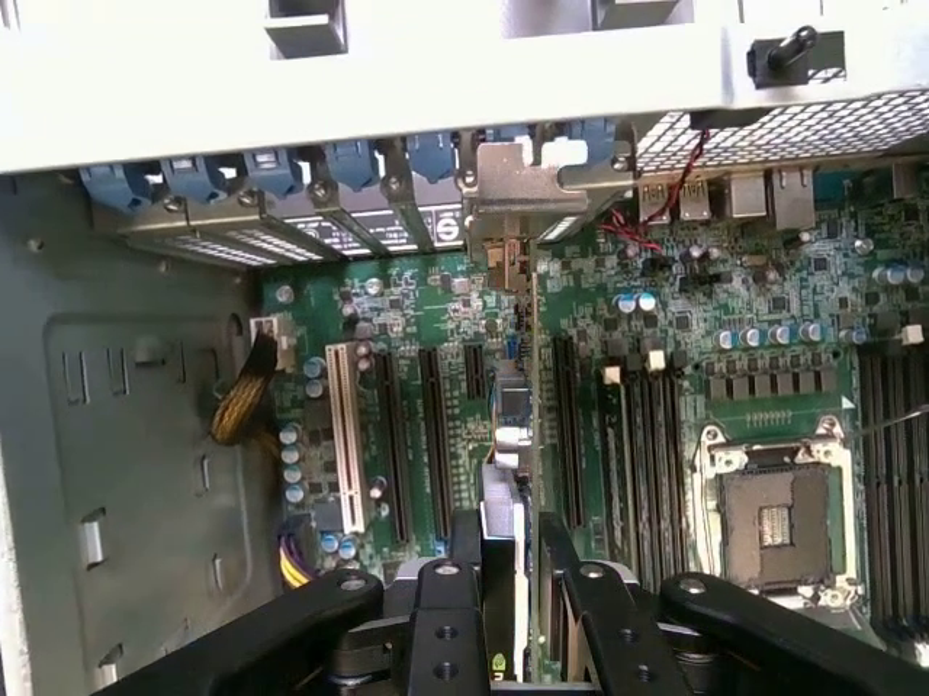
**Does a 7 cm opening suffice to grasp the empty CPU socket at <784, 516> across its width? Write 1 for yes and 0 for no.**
1

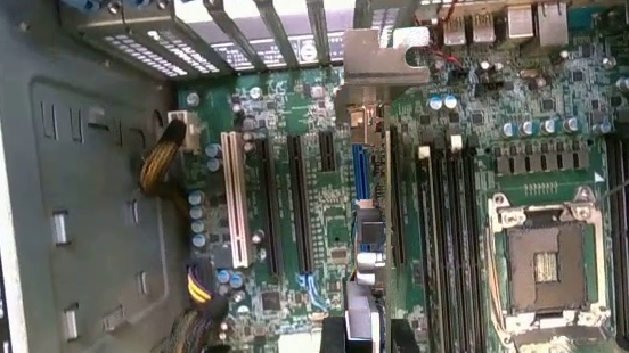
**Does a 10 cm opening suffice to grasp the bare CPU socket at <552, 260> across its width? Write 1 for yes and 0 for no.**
1

